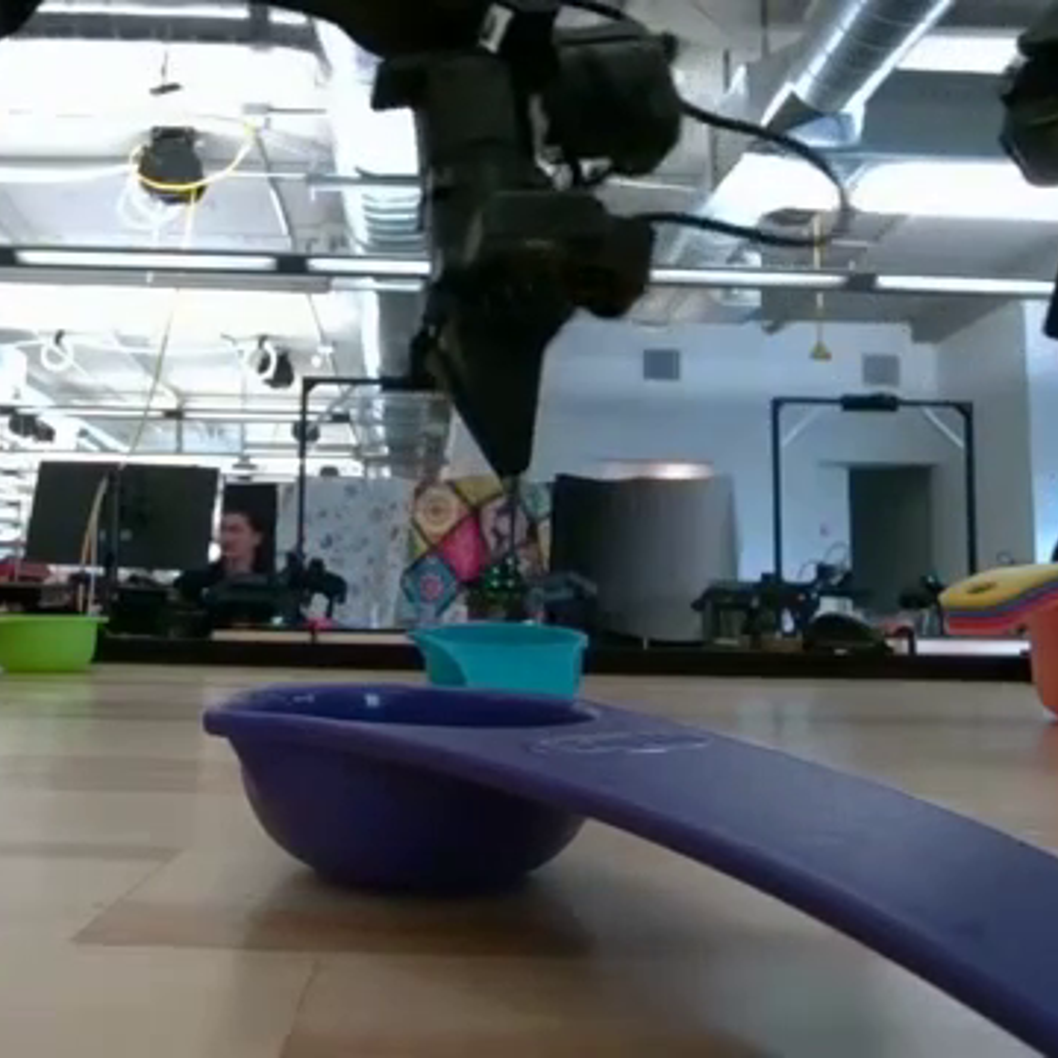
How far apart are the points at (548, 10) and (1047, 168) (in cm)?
24.7
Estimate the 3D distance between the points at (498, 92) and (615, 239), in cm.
12.7
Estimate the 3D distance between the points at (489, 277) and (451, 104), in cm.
9.3
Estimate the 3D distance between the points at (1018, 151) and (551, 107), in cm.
21.9
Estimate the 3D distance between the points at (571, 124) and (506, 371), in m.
0.133
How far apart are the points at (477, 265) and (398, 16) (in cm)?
17.0
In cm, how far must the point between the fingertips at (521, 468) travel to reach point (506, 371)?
4.7
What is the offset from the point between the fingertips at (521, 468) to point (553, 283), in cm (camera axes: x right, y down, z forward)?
1.3, -8.4, -2.1
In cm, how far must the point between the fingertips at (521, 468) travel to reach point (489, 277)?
9.1
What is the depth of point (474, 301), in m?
0.469
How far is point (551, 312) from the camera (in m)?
0.441
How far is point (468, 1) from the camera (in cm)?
46.3
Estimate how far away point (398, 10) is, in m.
0.474
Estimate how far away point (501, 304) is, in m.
0.434
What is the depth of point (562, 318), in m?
0.449
